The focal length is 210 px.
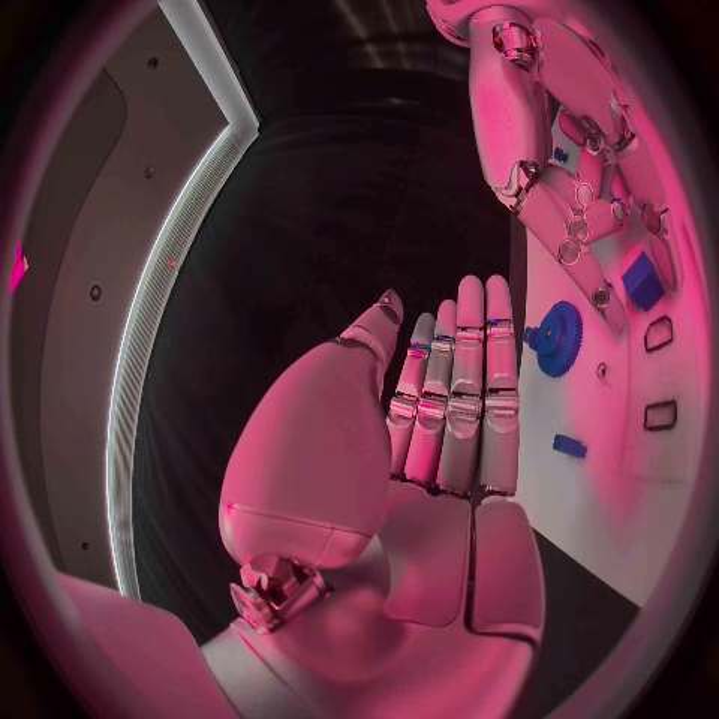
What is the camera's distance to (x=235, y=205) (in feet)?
2.92

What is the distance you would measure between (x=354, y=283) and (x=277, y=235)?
41.6cm

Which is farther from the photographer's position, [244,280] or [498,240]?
[244,280]

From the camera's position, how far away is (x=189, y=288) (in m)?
0.86

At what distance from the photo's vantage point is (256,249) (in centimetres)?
77.9

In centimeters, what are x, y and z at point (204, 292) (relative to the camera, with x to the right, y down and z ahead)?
(-79.5, -27.2, 81.3)

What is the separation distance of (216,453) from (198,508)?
263 mm

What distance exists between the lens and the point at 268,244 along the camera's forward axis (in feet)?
2.52

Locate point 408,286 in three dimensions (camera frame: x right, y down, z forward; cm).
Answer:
(14.2, -18.8, 62.1)

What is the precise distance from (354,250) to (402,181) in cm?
32.3

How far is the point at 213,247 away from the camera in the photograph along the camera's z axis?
2.835ft

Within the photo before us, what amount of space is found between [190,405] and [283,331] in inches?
21.72

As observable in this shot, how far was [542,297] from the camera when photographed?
0.623 feet

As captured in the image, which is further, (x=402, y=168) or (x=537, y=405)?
(x=402, y=168)

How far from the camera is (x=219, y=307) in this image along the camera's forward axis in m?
0.77

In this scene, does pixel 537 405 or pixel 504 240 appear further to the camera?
pixel 504 240

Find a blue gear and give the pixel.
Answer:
[556,328]

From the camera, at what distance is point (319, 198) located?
0.75 meters
